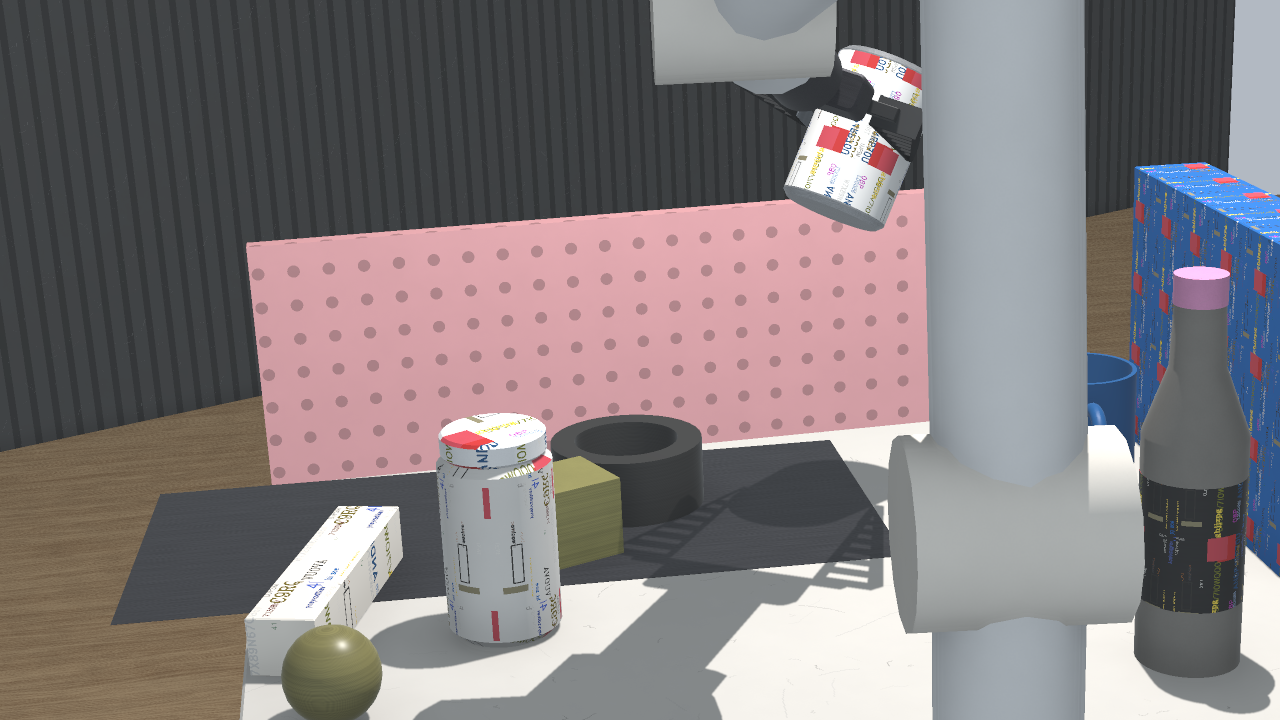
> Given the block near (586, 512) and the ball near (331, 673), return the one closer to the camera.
ball
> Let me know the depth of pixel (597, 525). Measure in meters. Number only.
1.28
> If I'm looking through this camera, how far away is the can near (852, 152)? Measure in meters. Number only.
1.26
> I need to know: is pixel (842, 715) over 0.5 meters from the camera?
Yes.
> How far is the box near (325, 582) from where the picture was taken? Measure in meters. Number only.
1.17
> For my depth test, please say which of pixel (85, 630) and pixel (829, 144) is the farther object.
pixel (85, 630)
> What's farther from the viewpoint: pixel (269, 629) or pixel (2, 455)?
pixel (2, 455)
